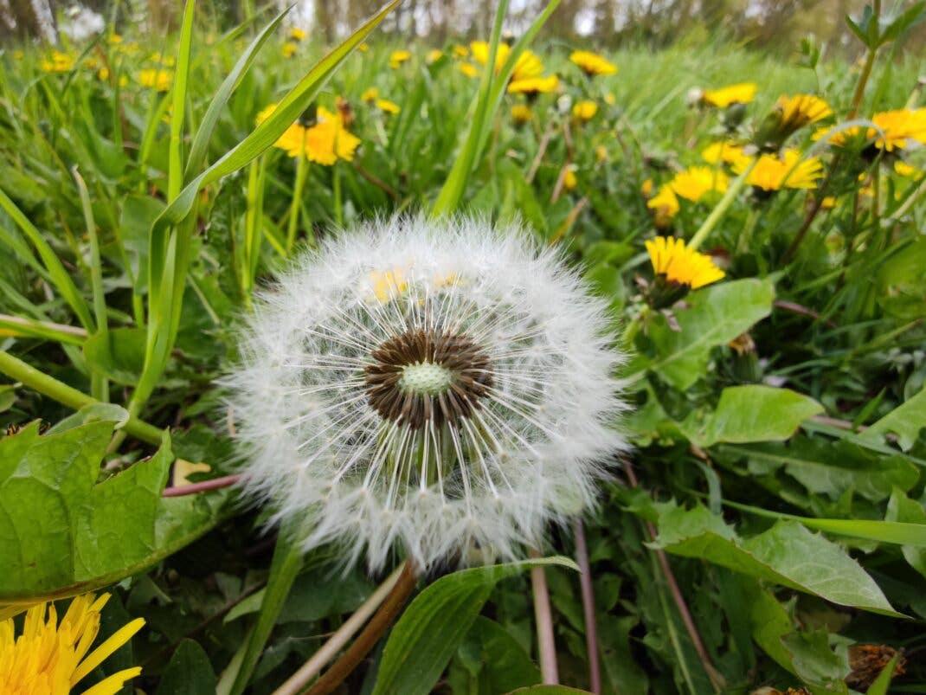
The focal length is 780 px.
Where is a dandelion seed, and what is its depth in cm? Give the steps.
Pixel: (427, 393)
Endpoints: (233, 407), (613, 376)
Apparent size = sqrt((613 - 233)**2 + (407 - 376)**2) = 381 px
Real size ~ 4.9 cm
Distance = focal length * real size / apparent size = 780 * 4.9 / 381 = 10.0 cm
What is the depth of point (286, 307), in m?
0.107
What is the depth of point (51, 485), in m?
0.076
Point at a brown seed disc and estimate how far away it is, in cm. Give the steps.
Pixel: (434, 353)
Endpoints: (366, 382), (491, 372)
Apparent size = sqrt((491 - 366)**2 + (382 - 372)**2) = 125 px
Real size ~ 1.6 cm
Distance = focal length * real size / apparent size = 780 * 1.6 / 125 = 10.0 cm
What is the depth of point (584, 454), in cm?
9.7
